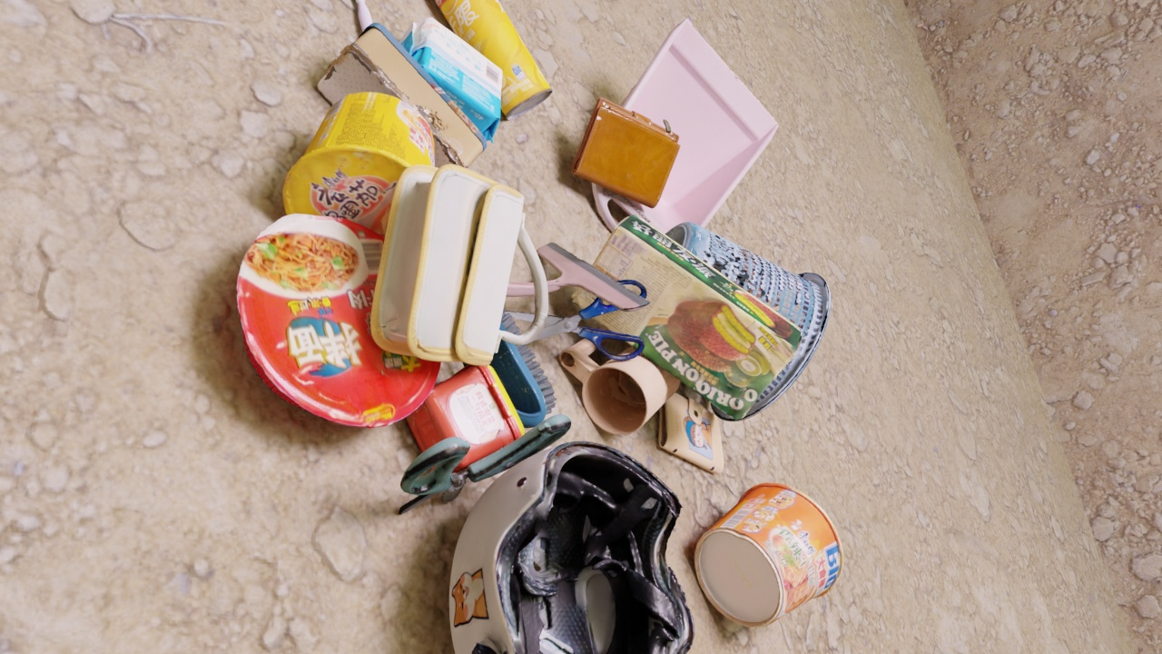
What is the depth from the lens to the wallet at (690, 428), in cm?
107.6
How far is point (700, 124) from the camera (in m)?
1.09
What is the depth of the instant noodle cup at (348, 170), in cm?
77.6
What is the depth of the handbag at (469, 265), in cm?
73.4
